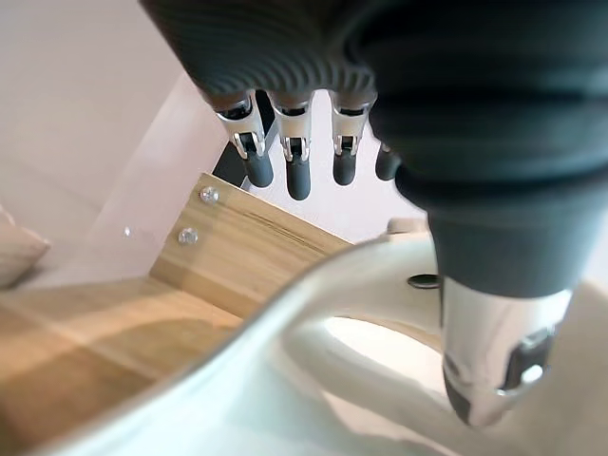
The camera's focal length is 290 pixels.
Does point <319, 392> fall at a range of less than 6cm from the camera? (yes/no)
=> no
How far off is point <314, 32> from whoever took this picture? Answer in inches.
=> about 1.9in
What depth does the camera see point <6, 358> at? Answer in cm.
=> about 7.7cm
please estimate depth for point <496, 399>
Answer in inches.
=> about 2.6in
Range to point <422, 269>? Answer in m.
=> about 0.092m
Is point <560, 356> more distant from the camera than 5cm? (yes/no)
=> yes
